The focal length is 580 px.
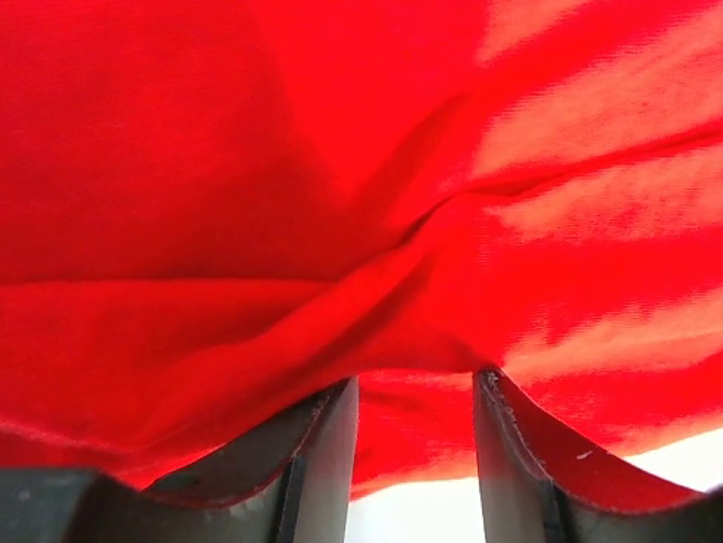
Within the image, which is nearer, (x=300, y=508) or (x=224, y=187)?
(x=300, y=508)

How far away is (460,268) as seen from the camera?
12.9 centimetres

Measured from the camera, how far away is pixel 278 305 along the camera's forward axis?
0.131 metres

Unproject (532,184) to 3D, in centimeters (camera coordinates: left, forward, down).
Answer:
(-4.0, 13.1, -2.0)

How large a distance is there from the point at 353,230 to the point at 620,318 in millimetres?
73

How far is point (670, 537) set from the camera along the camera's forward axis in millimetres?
37

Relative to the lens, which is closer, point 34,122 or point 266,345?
point 34,122

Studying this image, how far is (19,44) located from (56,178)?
0.93 inches

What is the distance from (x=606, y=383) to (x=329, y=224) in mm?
99

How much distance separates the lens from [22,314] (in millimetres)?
120

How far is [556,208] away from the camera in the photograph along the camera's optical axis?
13.1 centimetres

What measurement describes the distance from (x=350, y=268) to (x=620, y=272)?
70 millimetres

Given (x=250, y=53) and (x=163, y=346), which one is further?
(x=163, y=346)

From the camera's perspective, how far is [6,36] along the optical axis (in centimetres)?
9.5

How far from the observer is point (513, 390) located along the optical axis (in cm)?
11.4

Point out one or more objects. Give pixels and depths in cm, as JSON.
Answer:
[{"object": "cloth", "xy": [373, 165], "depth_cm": 12.2}]

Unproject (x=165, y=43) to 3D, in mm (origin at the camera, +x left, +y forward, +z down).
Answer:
(33, 102, -39)

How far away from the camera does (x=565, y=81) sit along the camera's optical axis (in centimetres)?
11.9
